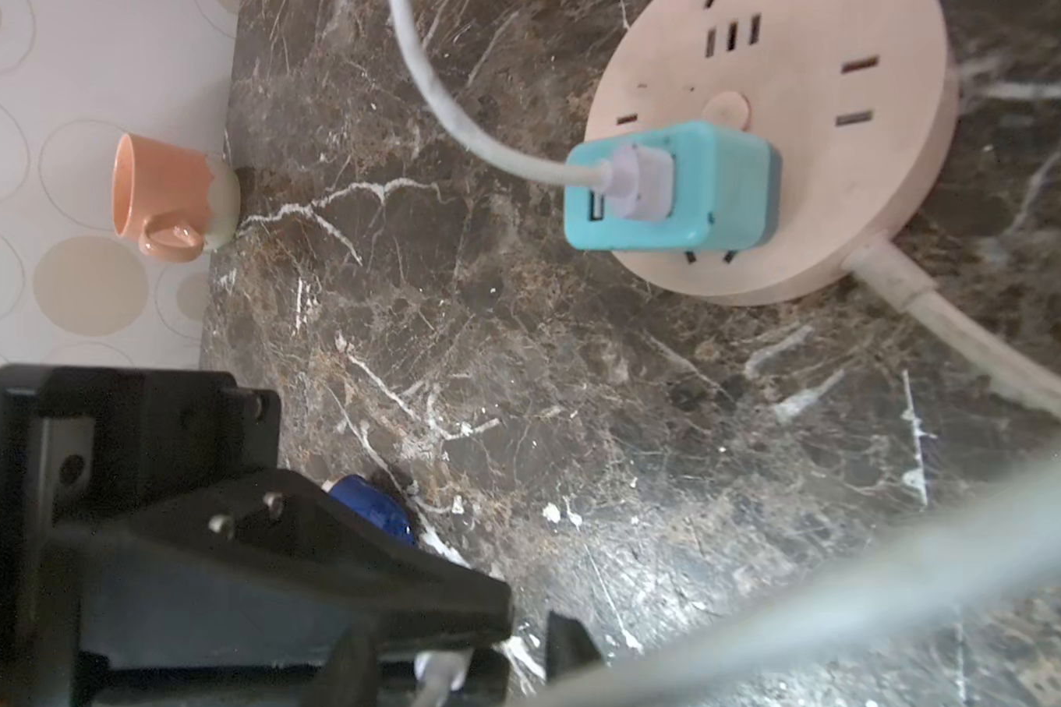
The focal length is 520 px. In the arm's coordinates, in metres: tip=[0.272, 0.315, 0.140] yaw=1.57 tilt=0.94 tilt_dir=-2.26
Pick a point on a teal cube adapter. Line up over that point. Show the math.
Teal cube adapter: pixel (726, 165)
Spot straight below the gripper: (731, 532)
Error right in the image ≈ 0.028 m
Error up in the image ≈ 0.091 m
Image right, in the arm's axes = (cos(yaw), sin(yaw)) = (cos(1.57), sin(1.57)) = (0.001, 1.000)
Image up, in the arm's axes = (-sin(yaw), cos(yaw)) = (-1.000, 0.001)
Move = error right × image right + error up × image up = 0.028 × (0.001, 1.000) + 0.091 × (-1.000, 0.001) = (-0.091, 0.028) m
New position = tip + move = (0.272, 0.315) + (-0.091, 0.028) = (0.181, 0.343) m
Length of the move = √((-0.091)² + 0.028²) = 0.095 m
Lined up already (within 0.02 m)? 0.095 ≥ 0.02, so no
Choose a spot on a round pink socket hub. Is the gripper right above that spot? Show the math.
Round pink socket hub: pixel (788, 41)
Spot straight below the gripper: (731, 532)
Error right in the image ≈ 0.031 m
Error up in the image ≈ 0.136 m
Image right, in the arm's axes = (cos(yaw), sin(yaw)) = (cos(1.57), sin(1.57)) = (0.001, 1.000)
Image up, in the arm's axes = (-sin(yaw), cos(yaw)) = (-1.000, 0.001)
Move = error right × image right + error up × image up = 0.031 × (0.001, 1.000) + 0.136 × (-1.000, 0.001) = (-0.136, 0.031) m
New position = tip + move = (0.272, 0.315) + (-0.136, 0.031) = (0.136, 0.346) m
Length of the move = √((-0.136)² + 0.031²) = 0.139 m
Lined up (within 0.02 m)? 0.139 ≥ 0.02, so no
